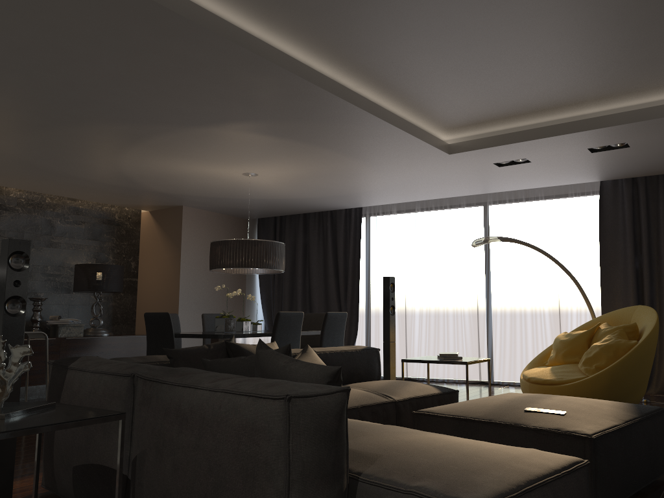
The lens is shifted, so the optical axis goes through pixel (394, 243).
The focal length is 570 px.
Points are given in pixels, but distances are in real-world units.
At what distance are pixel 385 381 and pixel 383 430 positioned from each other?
1713 mm

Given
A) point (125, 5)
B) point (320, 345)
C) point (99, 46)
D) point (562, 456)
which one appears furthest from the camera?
point (320, 345)

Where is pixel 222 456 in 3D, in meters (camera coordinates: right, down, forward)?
(-0.56, 0.69, 1.85)

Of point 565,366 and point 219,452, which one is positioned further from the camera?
point 565,366

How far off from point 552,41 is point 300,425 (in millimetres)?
3043

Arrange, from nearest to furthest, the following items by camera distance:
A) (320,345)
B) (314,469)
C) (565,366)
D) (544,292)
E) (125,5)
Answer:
(314,469), (125,5), (565,366), (320,345), (544,292)

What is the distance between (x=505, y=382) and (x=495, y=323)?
30.4 inches

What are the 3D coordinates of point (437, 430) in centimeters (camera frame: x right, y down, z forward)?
(23, 101, 308)

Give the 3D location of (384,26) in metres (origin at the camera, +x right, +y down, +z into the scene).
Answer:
(-0.06, -1.34, 3.53)

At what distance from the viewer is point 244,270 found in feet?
20.4

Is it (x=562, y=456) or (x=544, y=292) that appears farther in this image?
(x=544, y=292)

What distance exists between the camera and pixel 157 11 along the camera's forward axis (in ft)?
9.78

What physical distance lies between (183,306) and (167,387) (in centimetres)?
616

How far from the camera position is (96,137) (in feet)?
16.6

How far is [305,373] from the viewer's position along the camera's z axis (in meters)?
2.16

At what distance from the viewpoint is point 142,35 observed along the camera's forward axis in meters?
3.23

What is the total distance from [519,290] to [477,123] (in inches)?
120

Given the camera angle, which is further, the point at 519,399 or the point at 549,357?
the point at 549,357

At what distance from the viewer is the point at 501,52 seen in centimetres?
387

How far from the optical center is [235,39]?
10.9 ft

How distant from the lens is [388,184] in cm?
690

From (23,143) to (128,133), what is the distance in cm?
113

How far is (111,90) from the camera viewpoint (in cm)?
401
